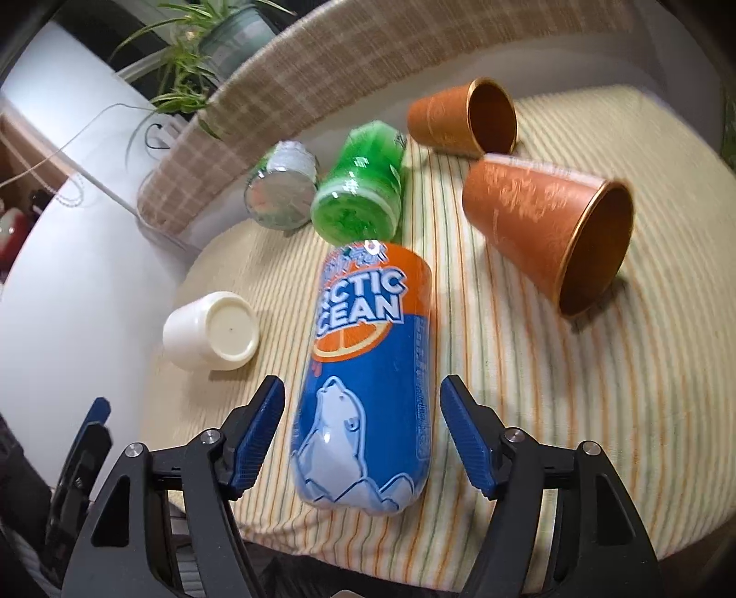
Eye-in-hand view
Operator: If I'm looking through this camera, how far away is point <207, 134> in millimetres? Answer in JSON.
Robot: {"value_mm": 323}
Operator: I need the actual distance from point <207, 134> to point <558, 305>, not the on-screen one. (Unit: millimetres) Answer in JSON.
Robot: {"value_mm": 467}
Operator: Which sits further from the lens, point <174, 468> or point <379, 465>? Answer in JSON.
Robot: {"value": "point <379, 465>"}
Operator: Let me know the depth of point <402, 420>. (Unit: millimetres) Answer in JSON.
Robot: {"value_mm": 101}
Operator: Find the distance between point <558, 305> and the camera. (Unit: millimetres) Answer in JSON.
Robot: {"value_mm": 97}
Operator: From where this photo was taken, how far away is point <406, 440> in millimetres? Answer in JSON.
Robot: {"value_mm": 97}
